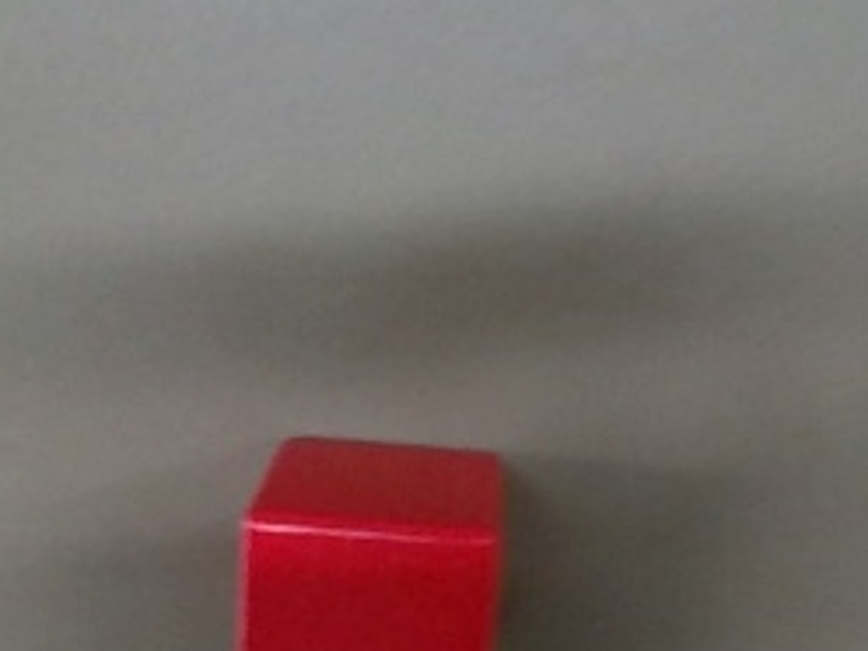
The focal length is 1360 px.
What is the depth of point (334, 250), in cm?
29.2
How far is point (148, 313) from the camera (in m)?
0.298
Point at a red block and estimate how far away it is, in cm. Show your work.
Position in the image: (372, 540)
Edges: (243, 588), (494, 608)
Apparent size = sqrt((494 - 243)^2 + (608 - 588)^2) = 252 px
Actual size: about 4.7 cm
Distance from the camera = focal length * actual size / apparent size = 1360 * 4.7 / 252 = 25.4 cm
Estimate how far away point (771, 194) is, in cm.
28.4
